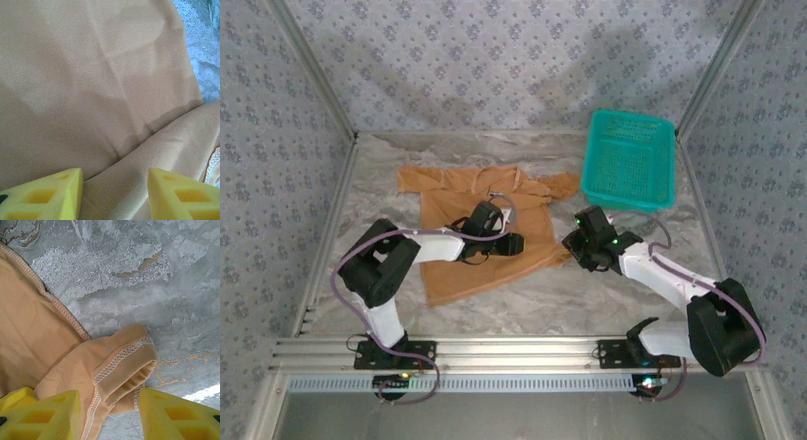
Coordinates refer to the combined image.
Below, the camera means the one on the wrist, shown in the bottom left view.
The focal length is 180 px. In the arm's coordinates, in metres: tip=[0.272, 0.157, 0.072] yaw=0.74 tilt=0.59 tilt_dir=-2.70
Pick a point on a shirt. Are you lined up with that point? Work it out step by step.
Shirt: pixel (121, 366)
Spot straight below the gripper: (132, 374)
Error right in the image ≈ -0.009 m
Error up in the image ≈ 0.004 m
Image right, in the arm's axes = (cos(yaw), sin(yaw)) = (cos(0.74), sin(0.74)) = (0.738, 0.674)
Image up, in the arm's axes = (-sin(yaw), cos(yaw)) = (-0.674, 0.738)
Move = error right · image right + error up · image up = -0.009 · (0.738, 0.674) + 0.004 · (-0.674, 0.738) = (-0.009, -0.003) m
Target = tip + move = (0.272, 0.157) + (-0.009, -0.003) = (0.263, 0.154) m
Length of the move = √((-0.009)² + (-0.003)²) = 0.009 m
Lined up (within 0.02 m)? 0.009 < 0.02, so yes
